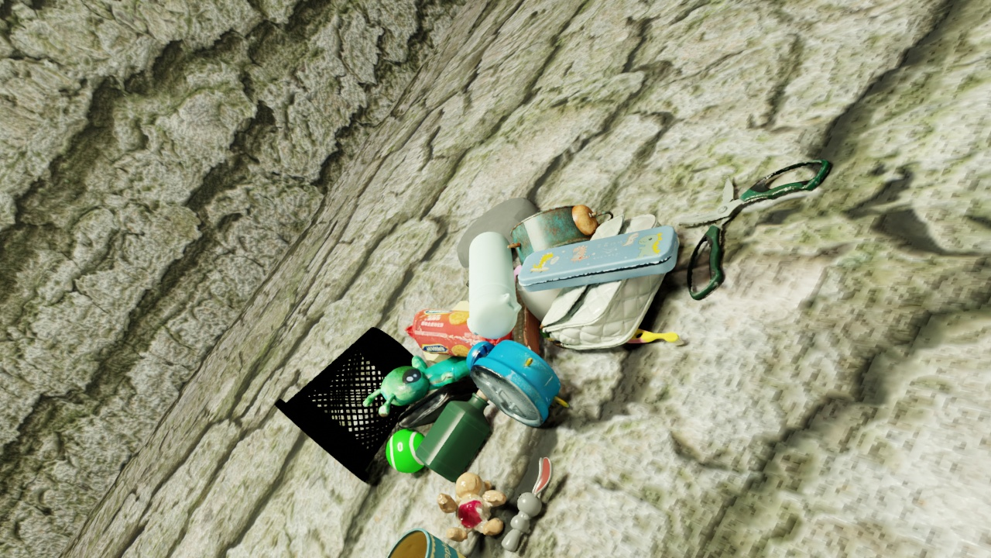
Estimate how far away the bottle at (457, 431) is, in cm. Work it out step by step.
Edge pixels: (483, 394), (432, 470)
Real span parallel to the image plane ~ 13.0 cm
Span in pixels = sqrt((483 - 432)**2 + (470 - 394)**2) = 92 px
Focal length ~ 710 px
Distance from the camera = focal length * real span / span in pixels = 710 * 13.0 / 92 = 100.3 cm
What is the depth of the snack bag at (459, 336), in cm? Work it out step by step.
Edge pixels: (406, 327), (510, 338)
Real span parallel to the image plane ~ 16.3 cm
Span in pixels = sqrt((510 - 406)**2 + (338 - 327)**2) = 105 px
Distance from the camera = focal length * real span / span in pixels = 710 * 16.3 / 105 = 110.2 cm
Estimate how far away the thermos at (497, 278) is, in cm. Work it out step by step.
Edge pixels: (495, 232), (493, 339)
Real span parallel to the image plane ~ 15.2 cm
Span in pixels = sqrt((495 - 493)**2 + (339 - 232)**2) = 107 px
Distance from the camera = focal length * real span / span in pixels = 710 * 15.2 / 107 = 100.9 cm
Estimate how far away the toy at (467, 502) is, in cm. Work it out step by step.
Edge pixels: (436, 500), (506, 500)
Real span parallel to the image plane ~ 8.7 cm
Span in pixels = 506 - 436 = 70 px
Distance from the camera = focal length * real span / span in pixels = 710 * 8.7 / 70 = 88.2 cm
